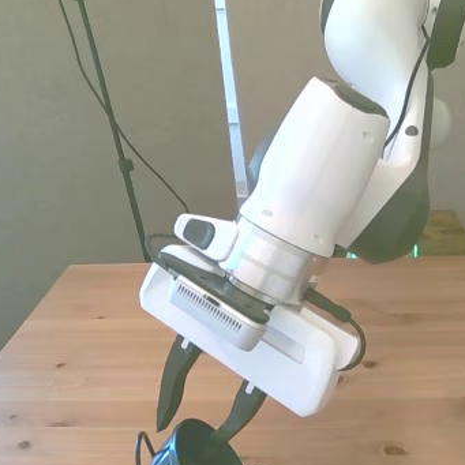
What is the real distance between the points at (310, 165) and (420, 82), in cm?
25.6
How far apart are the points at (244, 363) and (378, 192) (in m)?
0.197
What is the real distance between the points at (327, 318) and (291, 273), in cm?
5.0
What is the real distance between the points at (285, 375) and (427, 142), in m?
0.293
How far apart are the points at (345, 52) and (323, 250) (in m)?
0.294
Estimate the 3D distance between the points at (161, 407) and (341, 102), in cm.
31.0
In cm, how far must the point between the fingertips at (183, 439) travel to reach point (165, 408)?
3.4
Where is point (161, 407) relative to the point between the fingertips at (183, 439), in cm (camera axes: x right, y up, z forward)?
-1.9, 3.2, -0.5
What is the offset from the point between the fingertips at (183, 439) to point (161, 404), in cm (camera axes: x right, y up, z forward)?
-1.9, 3.4, -0.5
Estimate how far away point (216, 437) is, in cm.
47.4
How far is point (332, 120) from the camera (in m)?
0.394
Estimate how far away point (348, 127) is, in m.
0.395
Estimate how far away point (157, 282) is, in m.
0.484
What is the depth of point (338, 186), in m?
0.406
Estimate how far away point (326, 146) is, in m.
0.396
